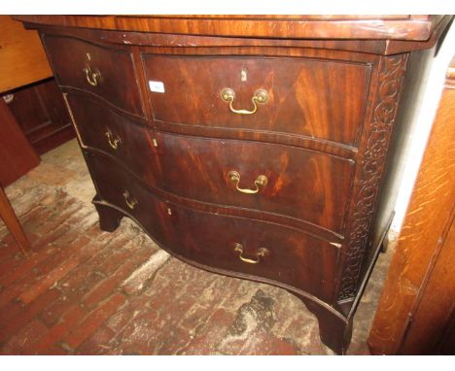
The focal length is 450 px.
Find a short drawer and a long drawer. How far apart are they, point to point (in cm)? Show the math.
Short drawer: pixel (255, 80), depth ≈ 99.4 cm
Long drawer: pixel (224, 168), depth ≈ 117.7 cm
Gap in the image plane ≈ 20.2 cm
Depth gap = 117.7 - 99.4 = 18.3 cm
Straight-line distance = √(gap in the image plane² + depth gap²) = √(20.2² + 18.3²) = 27.3 cm
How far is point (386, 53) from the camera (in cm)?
84.2
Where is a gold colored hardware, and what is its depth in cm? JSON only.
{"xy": [255, 99], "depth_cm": 101.0}
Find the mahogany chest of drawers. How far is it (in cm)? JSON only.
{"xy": [246, 138], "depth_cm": 109.1}
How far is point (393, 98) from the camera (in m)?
0.907
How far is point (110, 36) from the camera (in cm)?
106.1
